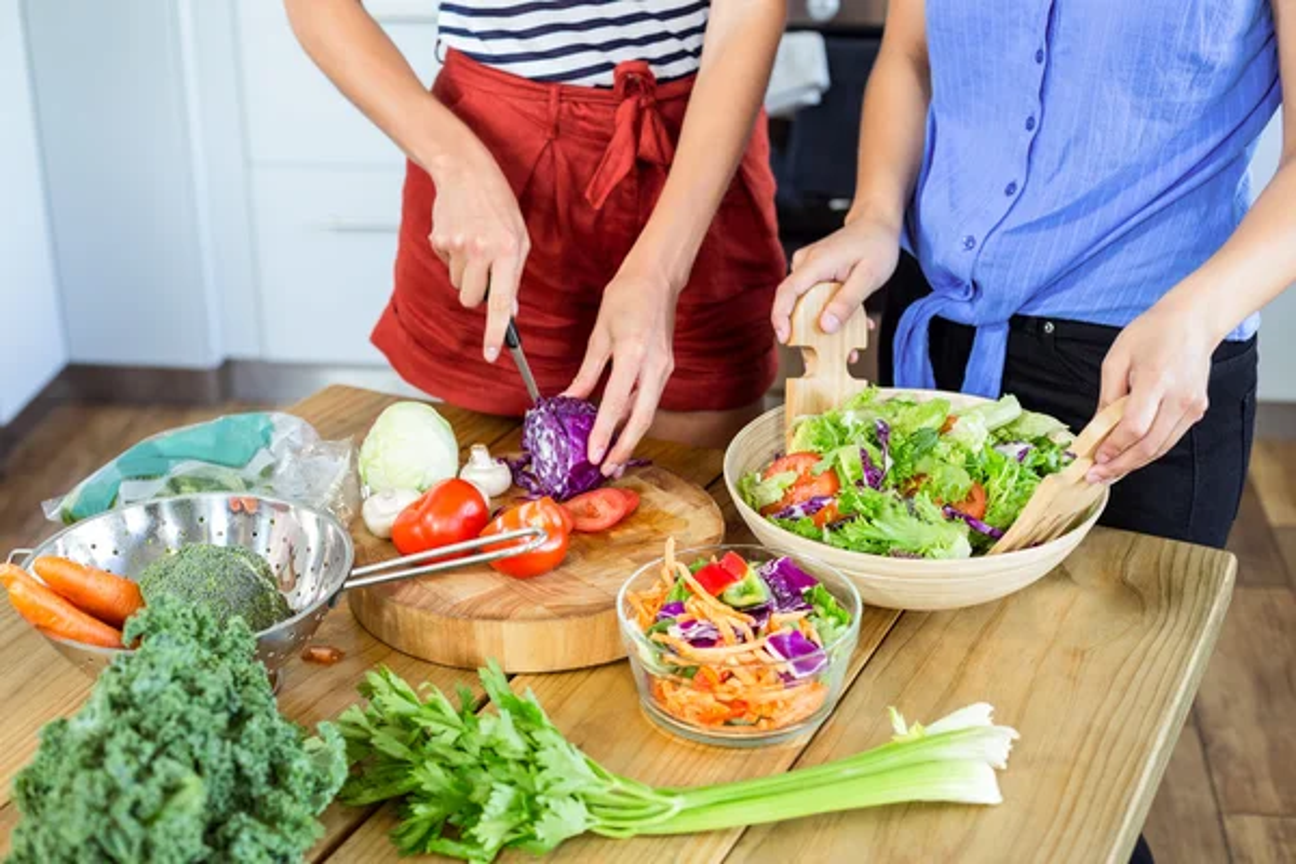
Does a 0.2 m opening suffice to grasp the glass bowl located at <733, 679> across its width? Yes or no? Yes
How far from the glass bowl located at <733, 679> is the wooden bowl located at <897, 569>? ~0.19 m
